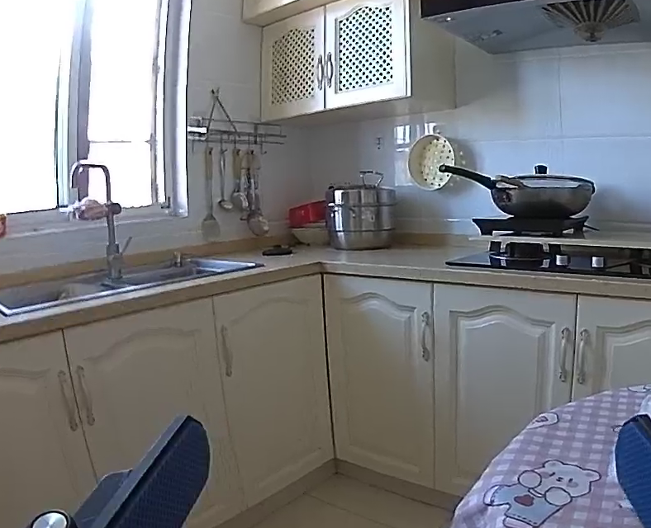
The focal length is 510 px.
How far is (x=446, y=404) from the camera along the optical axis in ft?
4.585

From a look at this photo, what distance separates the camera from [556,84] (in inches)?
62.46

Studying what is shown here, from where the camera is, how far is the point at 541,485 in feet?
1.451

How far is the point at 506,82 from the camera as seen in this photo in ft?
5.614

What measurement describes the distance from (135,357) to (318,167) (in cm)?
141.8

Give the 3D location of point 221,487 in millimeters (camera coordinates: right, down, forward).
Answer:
(-317, 633, 1355)

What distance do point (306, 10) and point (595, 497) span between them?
1987 mm

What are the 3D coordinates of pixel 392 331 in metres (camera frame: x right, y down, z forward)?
(0.194, 0.198, 1.488)

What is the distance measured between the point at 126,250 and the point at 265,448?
827 mm

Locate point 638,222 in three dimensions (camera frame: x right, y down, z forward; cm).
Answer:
(101.9, -14.5, 145.1)

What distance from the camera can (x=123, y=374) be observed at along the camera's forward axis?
1.123 metres

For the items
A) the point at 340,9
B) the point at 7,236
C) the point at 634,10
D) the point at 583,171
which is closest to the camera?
the point at 634,10

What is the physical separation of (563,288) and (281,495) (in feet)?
3.532

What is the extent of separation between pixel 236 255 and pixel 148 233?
0.360 metres

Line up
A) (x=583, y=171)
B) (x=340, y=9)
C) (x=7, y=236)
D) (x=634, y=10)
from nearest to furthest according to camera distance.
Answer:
(x=634, y=10), (x=7, y=236), (x=583, y=171), (x=340, y=9)

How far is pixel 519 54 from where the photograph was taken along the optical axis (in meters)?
1.661

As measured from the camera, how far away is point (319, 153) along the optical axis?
232.3 centimetres

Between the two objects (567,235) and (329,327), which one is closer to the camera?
(567,235)

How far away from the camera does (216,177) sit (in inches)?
78.61

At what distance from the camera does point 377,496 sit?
157.7 centimetres

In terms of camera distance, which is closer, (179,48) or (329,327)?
(329,327)

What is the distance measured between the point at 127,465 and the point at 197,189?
112.2cm

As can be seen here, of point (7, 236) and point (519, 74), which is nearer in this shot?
point (7, 236)
